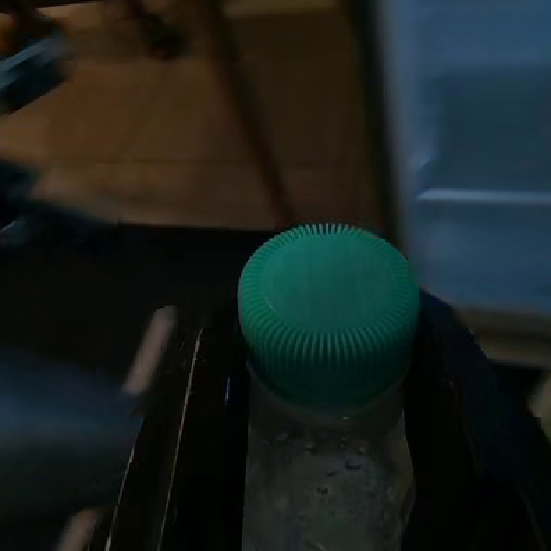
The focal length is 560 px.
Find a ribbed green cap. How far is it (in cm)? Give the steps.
Position in the image: (327, 294)
Edges: (328, 224), (328, 411)
Size in pixels = 411 - 224 = 187 px
Actual size ≈ 2.9 cm
Depth = focal length * actual size / size in pixels = 560 * 2.9 / 187 = 8.7 cm
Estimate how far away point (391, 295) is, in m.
0.082
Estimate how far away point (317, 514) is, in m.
0.096
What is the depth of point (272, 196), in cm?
84.2
